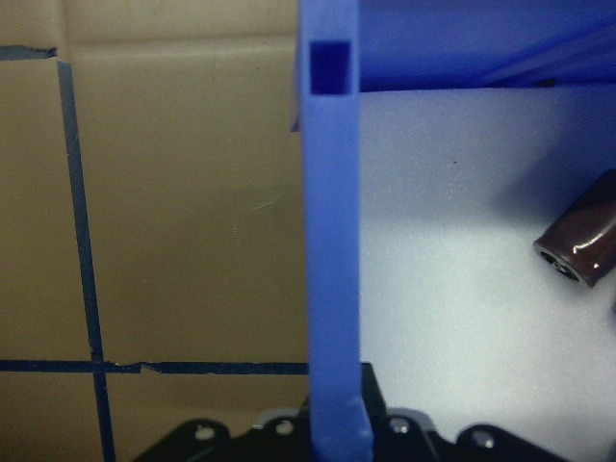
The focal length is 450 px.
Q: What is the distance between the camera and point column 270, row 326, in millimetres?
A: 336 millimetres
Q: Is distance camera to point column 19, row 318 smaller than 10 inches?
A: no
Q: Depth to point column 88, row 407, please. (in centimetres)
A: 35.7 centimetres
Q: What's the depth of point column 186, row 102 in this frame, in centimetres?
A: 31.3 centimetres
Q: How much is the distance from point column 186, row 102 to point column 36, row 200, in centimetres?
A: 13.7 centimetres
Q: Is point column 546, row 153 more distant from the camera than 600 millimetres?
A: no
